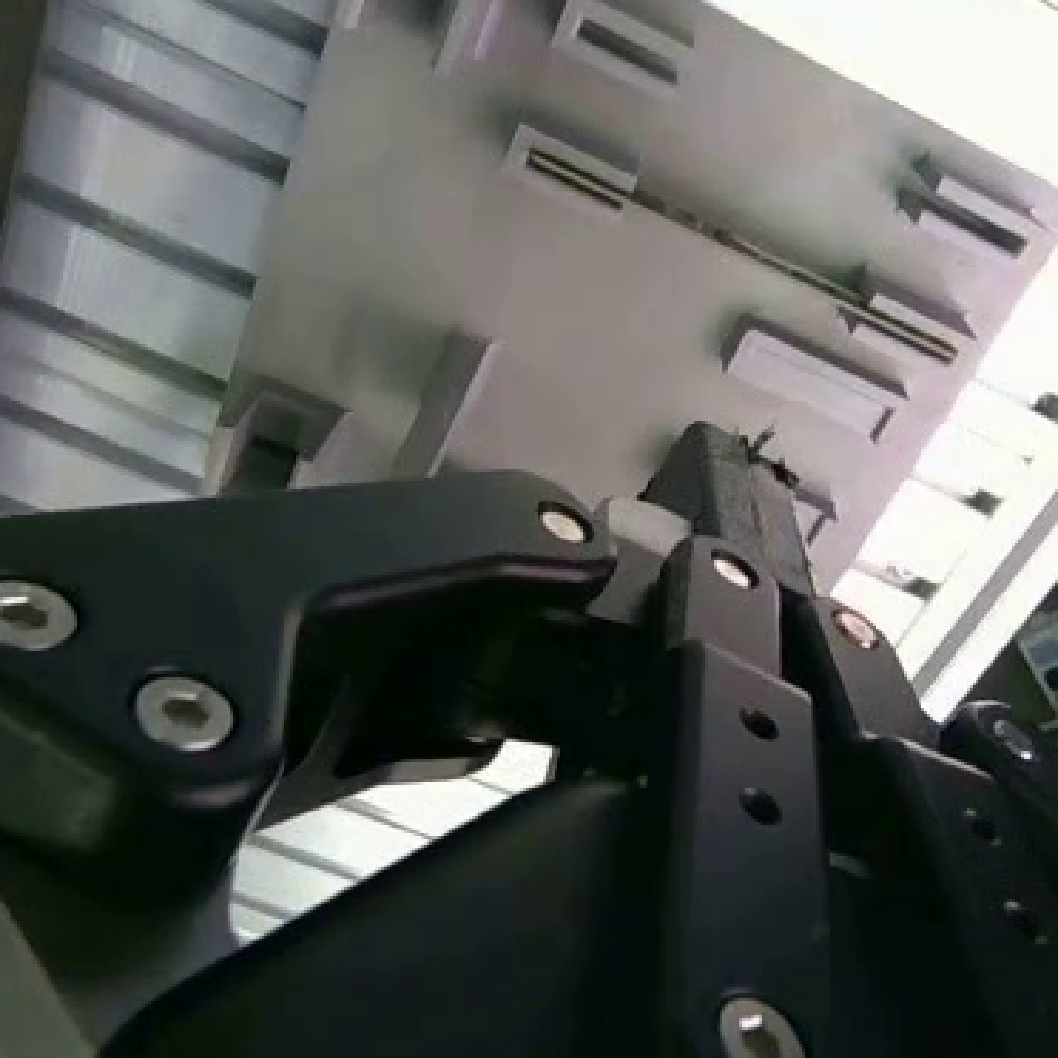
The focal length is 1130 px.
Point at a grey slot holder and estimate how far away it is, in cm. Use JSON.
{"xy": [595, 32], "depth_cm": 29.8}
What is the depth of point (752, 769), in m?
0.087
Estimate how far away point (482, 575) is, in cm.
10.1
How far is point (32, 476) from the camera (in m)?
0.396
